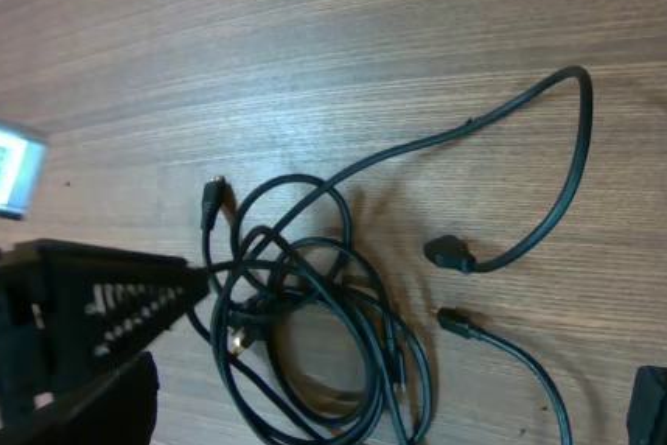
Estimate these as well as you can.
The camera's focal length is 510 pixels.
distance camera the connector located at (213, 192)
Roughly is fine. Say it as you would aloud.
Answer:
Thirty-eight centimetres.
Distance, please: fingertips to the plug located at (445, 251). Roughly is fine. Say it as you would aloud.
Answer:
Twenty-one centimetres.
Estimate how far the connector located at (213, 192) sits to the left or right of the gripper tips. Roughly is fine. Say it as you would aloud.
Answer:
Left: fourteen centimetres.
